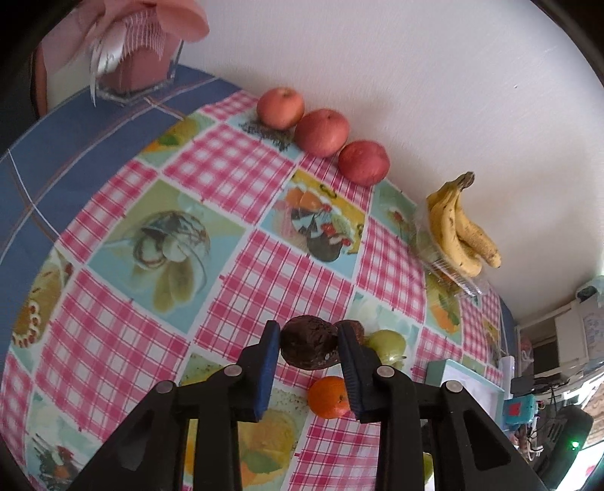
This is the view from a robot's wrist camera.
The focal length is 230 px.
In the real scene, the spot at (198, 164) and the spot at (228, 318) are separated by 15.9 centimetres, point to point.
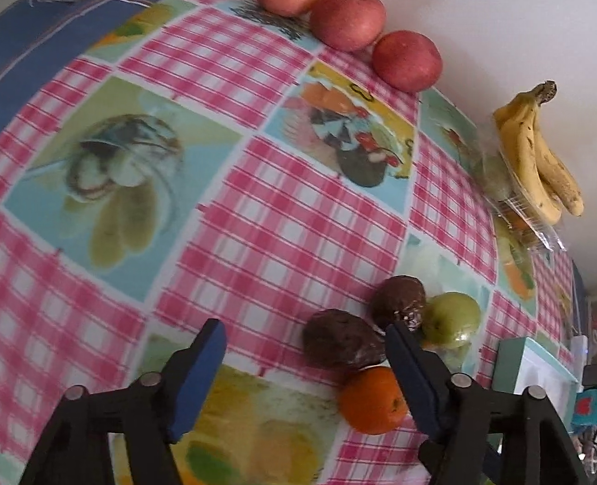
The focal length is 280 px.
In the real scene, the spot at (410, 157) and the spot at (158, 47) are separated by 21.2 centimetres, point to point.
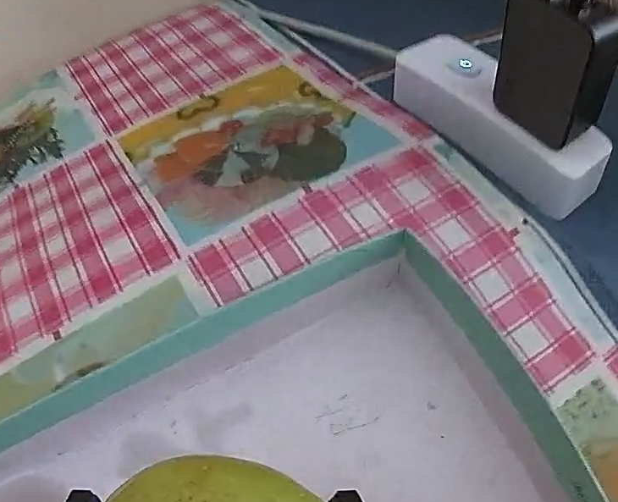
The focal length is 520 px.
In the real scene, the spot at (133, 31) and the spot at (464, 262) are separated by 28.0 centimetres, point to point.
